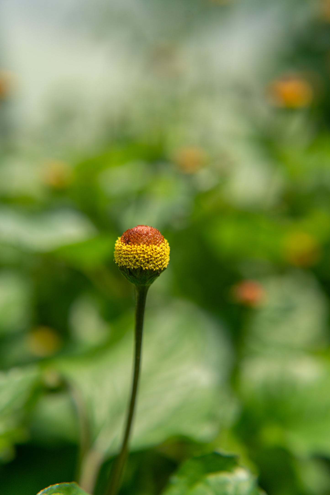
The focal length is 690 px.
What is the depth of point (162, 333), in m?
0.263
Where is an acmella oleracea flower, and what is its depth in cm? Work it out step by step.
Pixel: (142, 254)
Edges: (140, 284), (143, 225)
Size in the image = sqrt((143 - 140)^2 + (284 - 225)^2) = 59 px
Real size: about 1.4 cm
Depth = focal length * real size / size in the image = 690 * 1.4 / 59 = 16.4 cm
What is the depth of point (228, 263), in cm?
34.1
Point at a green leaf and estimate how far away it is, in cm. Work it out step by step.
Pixel: (162, 382)
Edges: (87, 410), (229, 352)
Size in the image = sqrt((229 - 87)^2 + (410 - 352)^2) = 153 px
Real size: about 5.4 cm
Depth = focal length * real size / size in the image = 690 * 5.4 / 153 = 24.4 cm
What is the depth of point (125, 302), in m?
0.315
